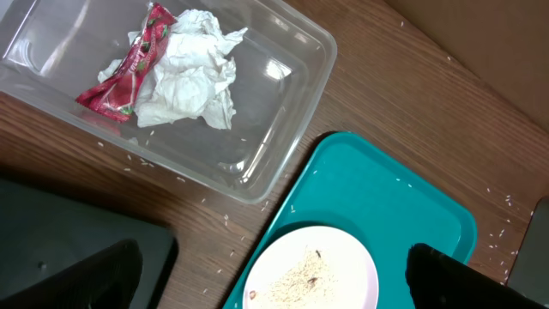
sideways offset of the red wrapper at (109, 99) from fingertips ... left 17.5 cm
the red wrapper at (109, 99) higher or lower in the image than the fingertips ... higher
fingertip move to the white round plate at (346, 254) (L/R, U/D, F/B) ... right 9.8 cm, down 22.0 cm and forward 21.5 cm
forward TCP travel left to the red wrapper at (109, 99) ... 21.7 cm
